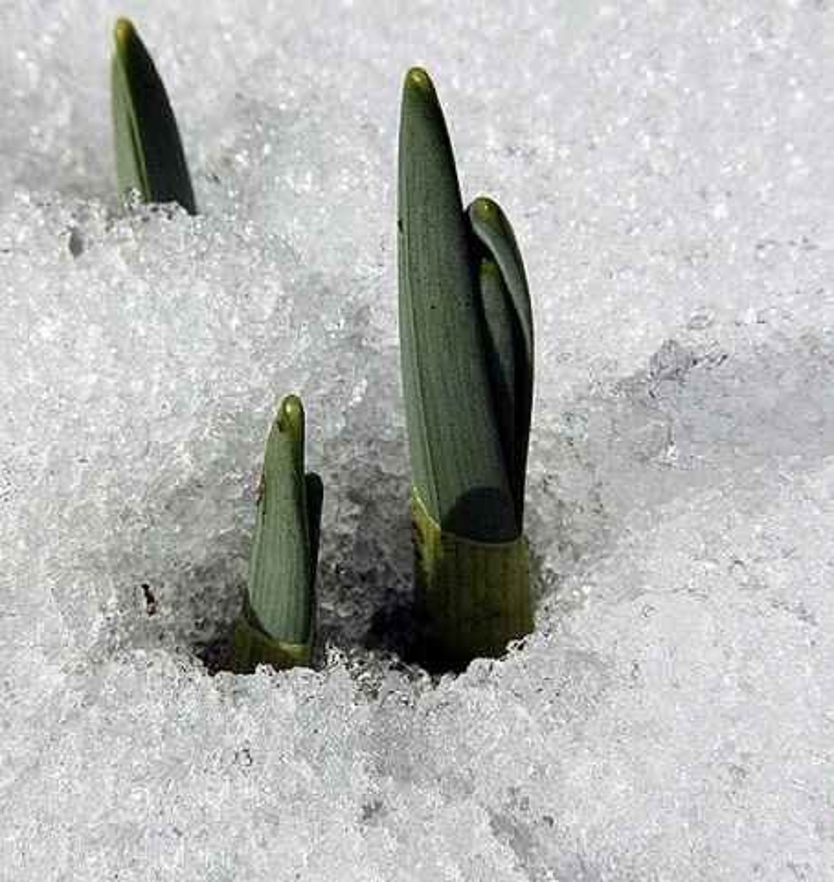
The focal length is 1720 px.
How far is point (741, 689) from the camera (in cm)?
21.3
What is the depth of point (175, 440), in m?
0.232
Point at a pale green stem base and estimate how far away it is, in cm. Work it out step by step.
Pixel: (471, 590)
Edges: (414, 491), (506, 649)
Apparent size = sqrt((506 - 414)**2 + (649 - 491)**2) = 183 px
Real size ~ 2.4 cm
Depth = focal length * real size / apparent size = 1720 * 2.4 / 183 = 22.6 cm
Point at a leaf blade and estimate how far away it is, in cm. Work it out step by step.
Pixel: (443, 333)
Edges: (414, 68), (469, 535)
Apparent size = sqrt((469 - 414)**2 + (535 - 68)**2) = 470 px
Real size ~ 5.6 cm
Depth = focal length * real size / apparent size = 1720 * 5.6 / 470 = 20.5 cm
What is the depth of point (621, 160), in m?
0.294
